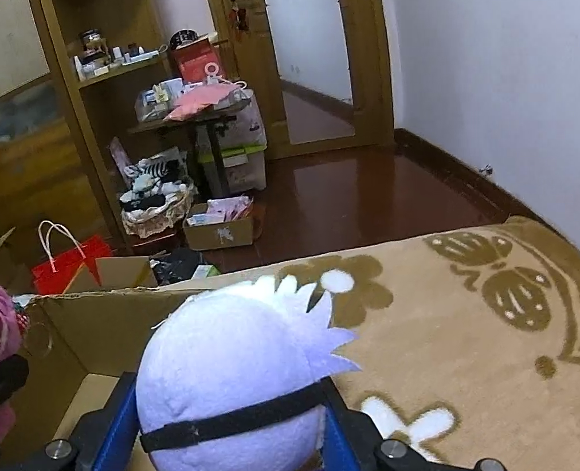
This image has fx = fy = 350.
* **3D distance between the spot at (x=474, y=462) and the spot at (x=446, y=322) (centimetres):** 13.8
* **estimated depth of the blanket at (x=484, y=345) (centimetres):** 27.2
